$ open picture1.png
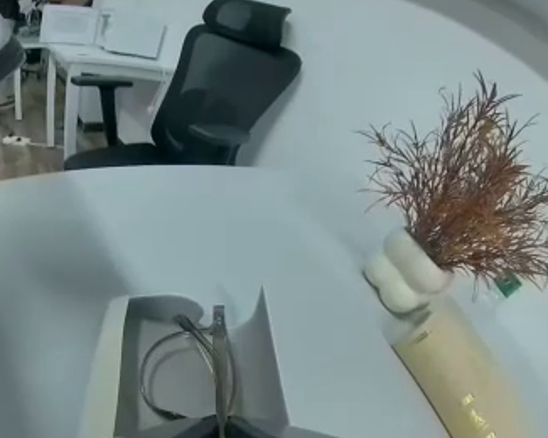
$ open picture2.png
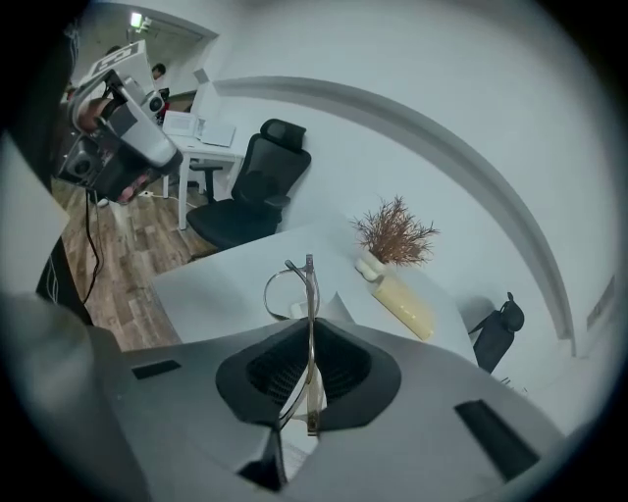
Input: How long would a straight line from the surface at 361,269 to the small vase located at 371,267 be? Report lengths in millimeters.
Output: 37mm
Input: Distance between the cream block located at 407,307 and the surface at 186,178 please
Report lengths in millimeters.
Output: 1567mm
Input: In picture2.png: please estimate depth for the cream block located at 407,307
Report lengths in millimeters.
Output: 375mm
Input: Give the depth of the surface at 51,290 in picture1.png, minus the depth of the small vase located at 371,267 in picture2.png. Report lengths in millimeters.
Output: -335mm
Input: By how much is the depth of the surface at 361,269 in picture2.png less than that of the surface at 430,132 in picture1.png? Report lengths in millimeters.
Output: 224mm
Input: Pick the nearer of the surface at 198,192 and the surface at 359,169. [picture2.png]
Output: the surface at 359,169
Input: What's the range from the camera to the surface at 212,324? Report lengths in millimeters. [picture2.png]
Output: 187mm
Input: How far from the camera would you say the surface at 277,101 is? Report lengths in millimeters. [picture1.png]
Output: 1032mm
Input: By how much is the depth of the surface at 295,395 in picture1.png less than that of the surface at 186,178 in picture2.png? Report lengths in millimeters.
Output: 744mm
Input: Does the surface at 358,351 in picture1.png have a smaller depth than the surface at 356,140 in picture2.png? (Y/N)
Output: Y
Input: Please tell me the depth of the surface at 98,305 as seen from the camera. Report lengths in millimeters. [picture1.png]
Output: 137mm
